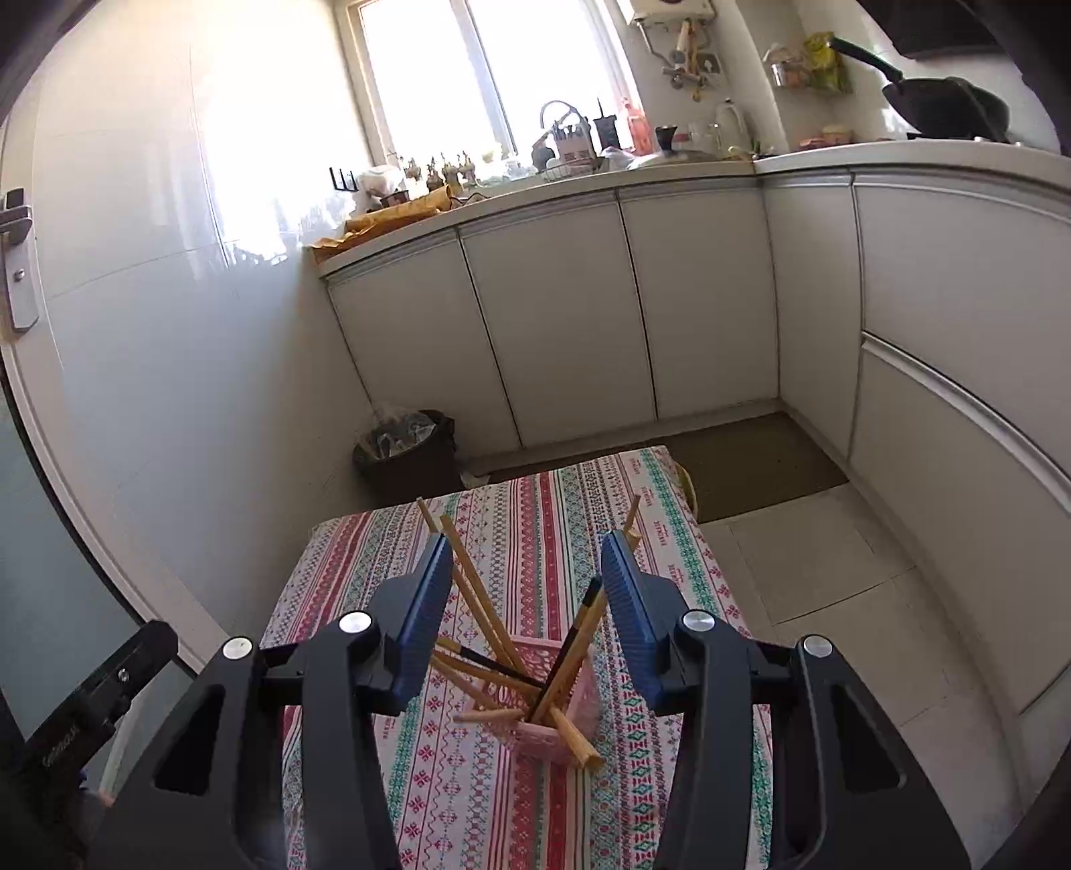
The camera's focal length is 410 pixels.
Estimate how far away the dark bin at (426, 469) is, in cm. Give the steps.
Real span ≈ 26.1 cm
Edges: (357, 469), (455, 447)
Span in pixels = sqrt((455 - 357)^2 + (469 - 447)^2) = 100 px
Depth = focal length * real span / span in pixels = 410 * 26.1 / 100 = 107.0 cm
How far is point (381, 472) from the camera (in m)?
0.96
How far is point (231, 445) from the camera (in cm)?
60.4
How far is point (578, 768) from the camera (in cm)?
26.5
